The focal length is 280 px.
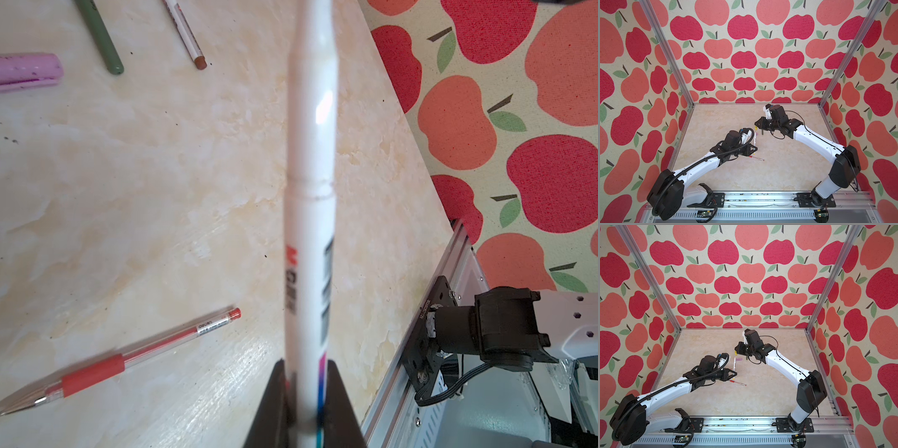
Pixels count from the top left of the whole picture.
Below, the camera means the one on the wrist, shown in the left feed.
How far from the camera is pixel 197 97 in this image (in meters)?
0.26

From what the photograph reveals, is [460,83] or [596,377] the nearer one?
[460,83]

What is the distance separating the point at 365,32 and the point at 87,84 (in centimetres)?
51.3

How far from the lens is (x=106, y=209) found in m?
0.20

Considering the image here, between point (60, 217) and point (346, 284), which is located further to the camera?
point (346, 284)

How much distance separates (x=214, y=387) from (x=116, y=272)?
0.11 metres

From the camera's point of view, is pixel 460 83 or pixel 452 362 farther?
pixel 460 83

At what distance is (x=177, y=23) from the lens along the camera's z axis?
256mm

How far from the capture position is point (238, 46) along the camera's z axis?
12.15 inches

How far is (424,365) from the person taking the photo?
1.313 ft

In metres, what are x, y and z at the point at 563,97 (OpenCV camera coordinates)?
(0.461, -0.206, 0.476)

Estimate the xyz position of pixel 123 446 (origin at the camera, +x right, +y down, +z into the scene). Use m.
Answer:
(-0.106, 0.125, 0.178)

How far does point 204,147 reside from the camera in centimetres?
25.5

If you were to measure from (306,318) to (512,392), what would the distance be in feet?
2.62

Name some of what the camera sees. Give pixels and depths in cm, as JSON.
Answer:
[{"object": "brown pen", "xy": [178, 18], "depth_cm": 25.5}, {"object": "white pen", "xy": [309, 140], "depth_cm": 4.8}, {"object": "red pen", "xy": [115, 365], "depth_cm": 17.6}]

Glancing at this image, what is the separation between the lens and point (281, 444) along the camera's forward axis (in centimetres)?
6.6

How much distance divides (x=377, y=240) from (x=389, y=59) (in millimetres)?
434

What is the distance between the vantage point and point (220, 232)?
249 millimetres
